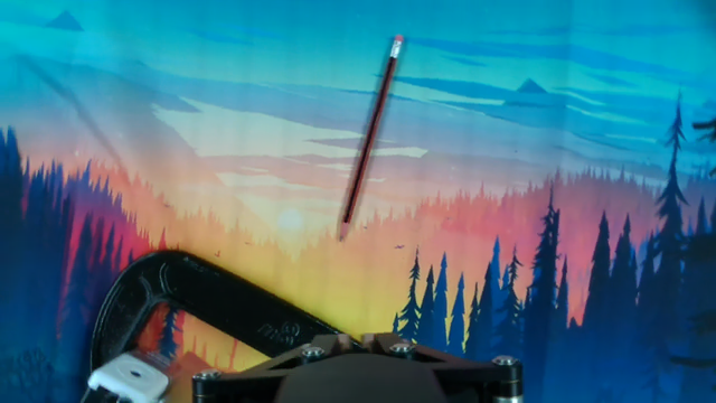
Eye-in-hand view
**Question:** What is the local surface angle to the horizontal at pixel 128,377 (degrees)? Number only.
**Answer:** 88

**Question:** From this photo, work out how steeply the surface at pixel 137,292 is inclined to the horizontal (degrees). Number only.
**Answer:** 4

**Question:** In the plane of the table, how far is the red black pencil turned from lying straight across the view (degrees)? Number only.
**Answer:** 73

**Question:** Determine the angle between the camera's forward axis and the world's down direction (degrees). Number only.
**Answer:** 1

